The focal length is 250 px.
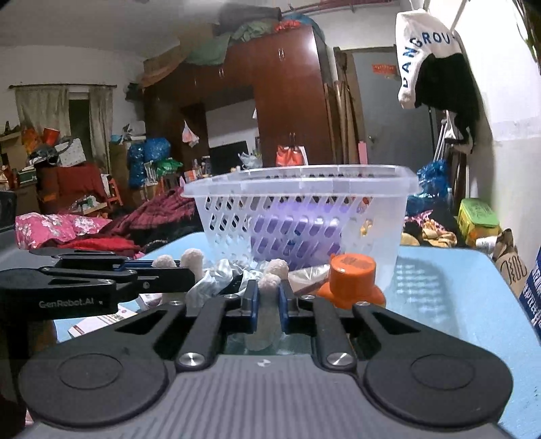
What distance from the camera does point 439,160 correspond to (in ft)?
4.476

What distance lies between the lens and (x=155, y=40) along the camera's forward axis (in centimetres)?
286.2

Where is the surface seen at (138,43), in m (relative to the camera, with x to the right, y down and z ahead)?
(-2.043, -2.893, 2.796)

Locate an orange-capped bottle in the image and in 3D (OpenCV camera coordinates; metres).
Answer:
[352, 280], at (0.055, 0.036, 0.157)

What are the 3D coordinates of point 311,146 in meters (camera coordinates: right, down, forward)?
(0.427, -0.800, 2.394)

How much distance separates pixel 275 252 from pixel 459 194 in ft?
5.010

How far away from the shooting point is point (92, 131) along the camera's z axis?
287.5 cm

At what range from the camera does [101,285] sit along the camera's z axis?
0.367 ft

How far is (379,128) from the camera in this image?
7.578 ft

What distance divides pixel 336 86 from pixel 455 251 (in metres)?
2.690

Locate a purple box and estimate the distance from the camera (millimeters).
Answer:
(294, 233), 265 millimeters

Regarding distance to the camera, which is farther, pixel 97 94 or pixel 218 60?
pixel 97 94

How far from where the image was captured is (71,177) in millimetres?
2275

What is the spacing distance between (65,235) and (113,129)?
2740mm

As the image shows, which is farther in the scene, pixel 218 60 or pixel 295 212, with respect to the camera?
pixel 218 60

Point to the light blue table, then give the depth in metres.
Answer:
[456, 304], 0.202 metres

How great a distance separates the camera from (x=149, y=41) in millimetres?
2845

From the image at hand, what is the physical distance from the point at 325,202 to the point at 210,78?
10.099ft

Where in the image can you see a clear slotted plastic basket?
[304,216]

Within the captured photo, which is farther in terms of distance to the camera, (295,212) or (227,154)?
(227,154)

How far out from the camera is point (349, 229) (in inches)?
9.28
